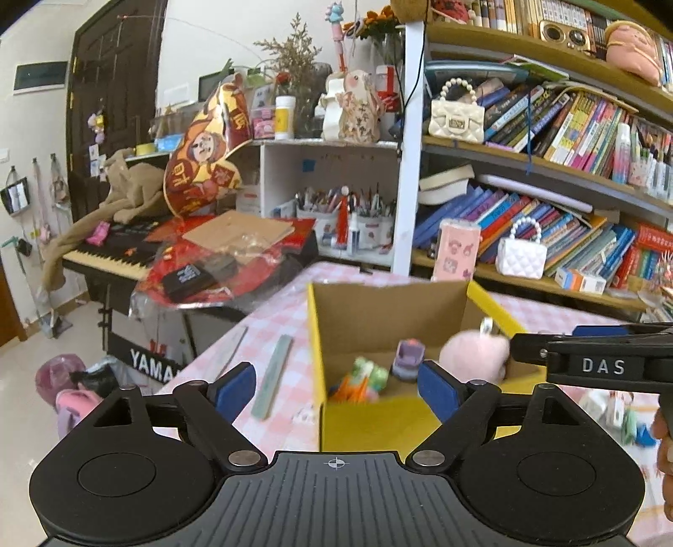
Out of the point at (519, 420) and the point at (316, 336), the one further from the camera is the point at (316, 336).
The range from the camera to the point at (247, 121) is 784mm.
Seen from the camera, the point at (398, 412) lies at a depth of 226mm.
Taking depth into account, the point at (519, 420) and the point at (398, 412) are 155mm apart.
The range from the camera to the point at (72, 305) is 1799mm.
